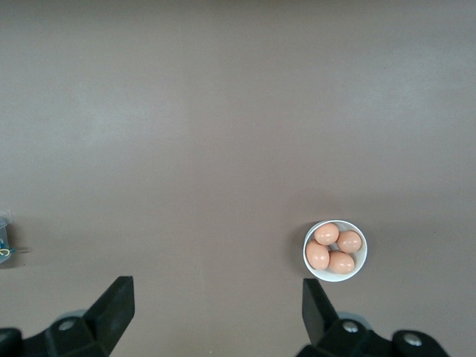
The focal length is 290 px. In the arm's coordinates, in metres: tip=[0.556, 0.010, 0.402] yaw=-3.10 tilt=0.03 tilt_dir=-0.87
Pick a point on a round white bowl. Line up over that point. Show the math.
Round white bowl: pixel (321, 274)
Going straight down, the gripper lands at: (236, 191)
Error right in the picture ≈ 0.160 m
Error up in the picture ≈ -0.153 m
Picture right, in the arm's axes = (cos(yaw), sin(yaw)) = (cos(-3.10), sin(-3.10)) = (-0.999, -0.042)
Picture up, in the arm's axes = (-sin(yaw), cos(yaw)) = (0.042, -0.999)
Move = error right × picture right + error up × picture up = 0.160 × (-0.999, -0.042) + (-0.153) × (0.042, -0.999) = (-0.166, 0.146) m
New position = tip + move = (0.556, 0.010) + (-0.166, 0.146) = (0.390, 0.156) m
Length of the move = √((-0.166)² + 0.146²) = 0.221 m
Lined up to begin with (within 0.02 m)? 0.221 ≥ 0.02, so no
